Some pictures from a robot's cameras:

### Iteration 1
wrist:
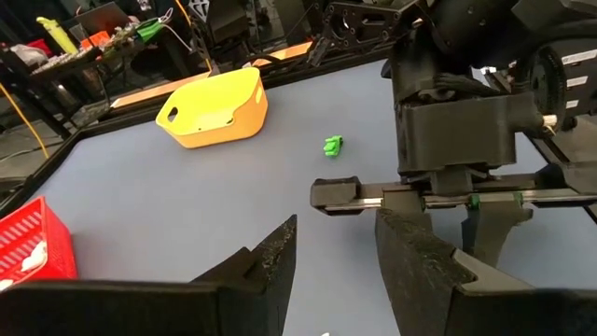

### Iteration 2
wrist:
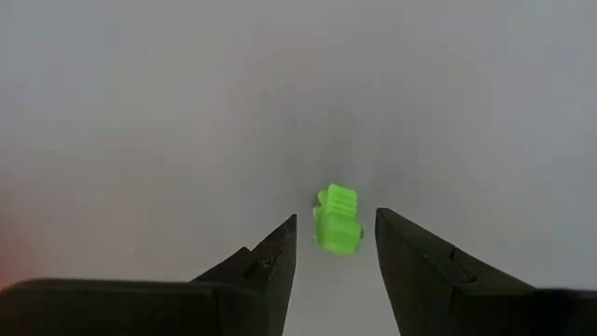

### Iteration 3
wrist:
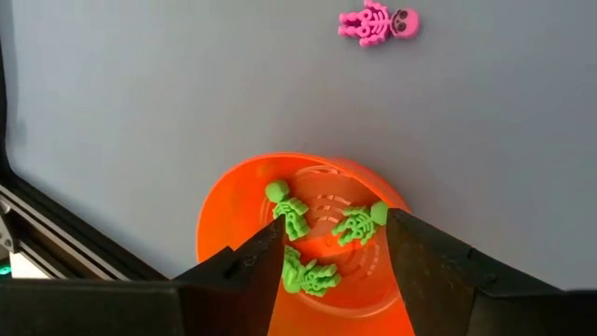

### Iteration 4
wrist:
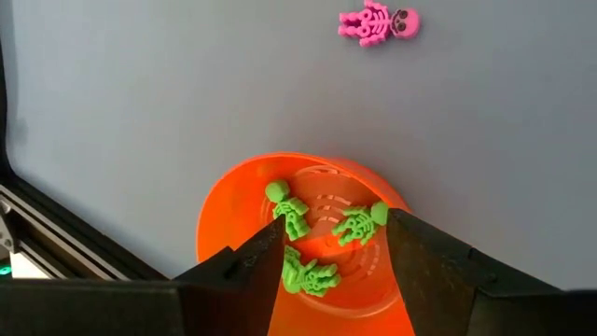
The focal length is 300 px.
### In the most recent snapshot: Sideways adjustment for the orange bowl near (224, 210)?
2.0 inches to the left

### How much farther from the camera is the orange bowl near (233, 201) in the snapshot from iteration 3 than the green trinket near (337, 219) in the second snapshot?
2.1 inches

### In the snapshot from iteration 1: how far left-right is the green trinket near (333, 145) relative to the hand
1.0 inches to the right

